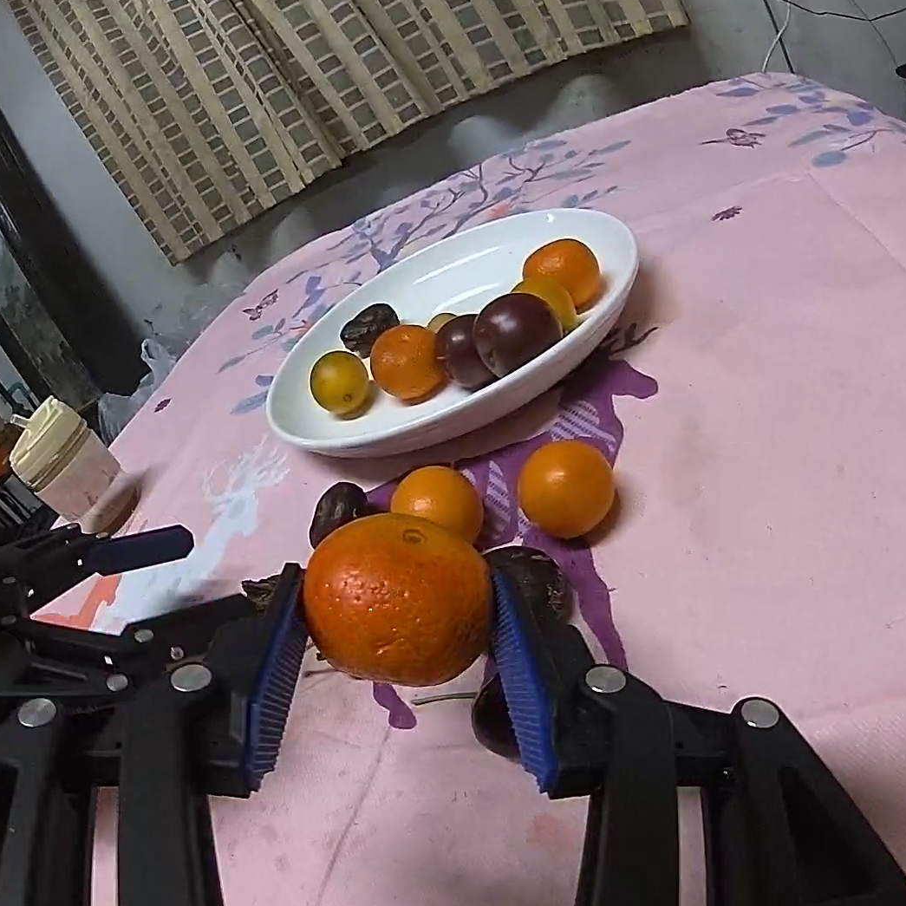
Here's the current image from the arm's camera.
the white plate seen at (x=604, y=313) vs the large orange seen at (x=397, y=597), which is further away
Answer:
the white plate
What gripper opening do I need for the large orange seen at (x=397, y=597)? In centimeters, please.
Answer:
approximately 4.0 centimeters
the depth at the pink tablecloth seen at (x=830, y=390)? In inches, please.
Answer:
approximately 6.2 inches
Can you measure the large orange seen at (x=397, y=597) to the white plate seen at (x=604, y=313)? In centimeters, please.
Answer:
approximately 17.5 centimeters
